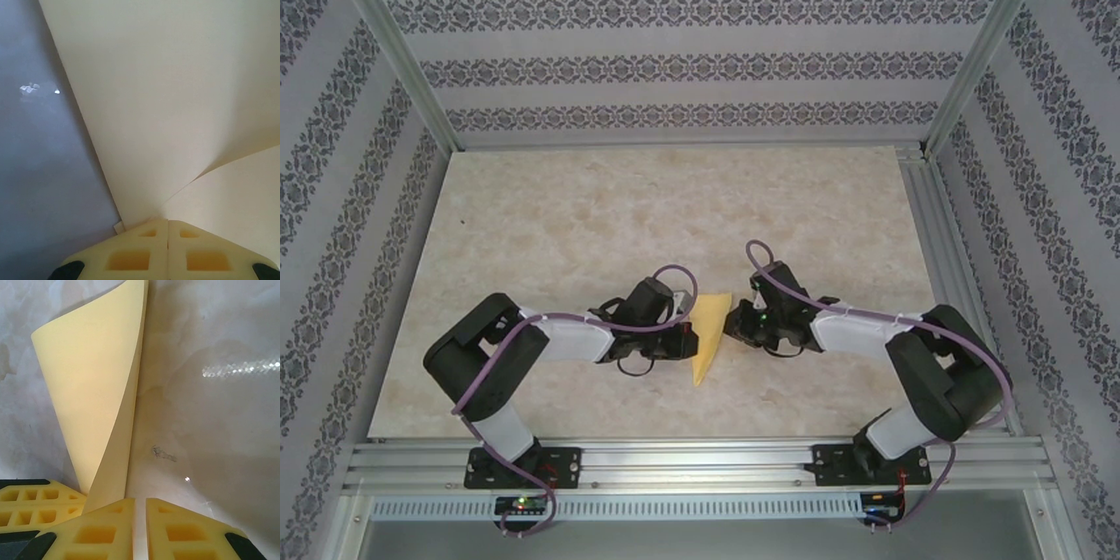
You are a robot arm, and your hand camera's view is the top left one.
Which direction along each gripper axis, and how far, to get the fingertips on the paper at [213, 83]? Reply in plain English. 0.6 inches right, 1.7 inches up and 1.2 inches forward from the fingertips.
